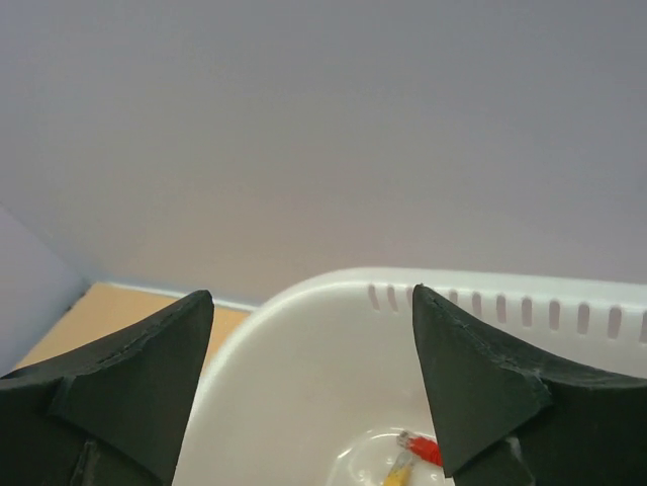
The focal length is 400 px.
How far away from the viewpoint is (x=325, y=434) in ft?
0.944

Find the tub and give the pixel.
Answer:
(304, 344)

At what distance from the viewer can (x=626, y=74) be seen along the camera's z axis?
6.01 inches

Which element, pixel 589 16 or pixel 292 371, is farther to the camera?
pixel 292 371

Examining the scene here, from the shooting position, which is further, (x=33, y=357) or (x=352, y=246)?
(x=33, y=357)

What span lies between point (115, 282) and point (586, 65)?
64.6 centimetres

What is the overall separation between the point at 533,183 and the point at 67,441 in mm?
213

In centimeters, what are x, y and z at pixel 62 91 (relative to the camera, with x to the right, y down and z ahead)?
(-21.3, -12.5, 31.9)

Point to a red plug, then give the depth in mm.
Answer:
(425, 448), 289 mm

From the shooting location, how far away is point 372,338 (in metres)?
0.253

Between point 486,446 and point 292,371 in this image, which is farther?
point 292,371

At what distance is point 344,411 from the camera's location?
0.952 feet

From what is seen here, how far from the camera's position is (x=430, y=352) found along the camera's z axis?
0.126m

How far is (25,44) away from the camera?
0.293 metres

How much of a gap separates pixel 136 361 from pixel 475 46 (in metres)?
0.172

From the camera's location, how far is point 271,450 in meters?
0.260

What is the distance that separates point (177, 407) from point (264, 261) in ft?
0.892

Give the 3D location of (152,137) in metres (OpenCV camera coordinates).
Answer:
(-0.137, -0.086, 0.314)

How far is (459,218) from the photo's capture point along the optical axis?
0.241m
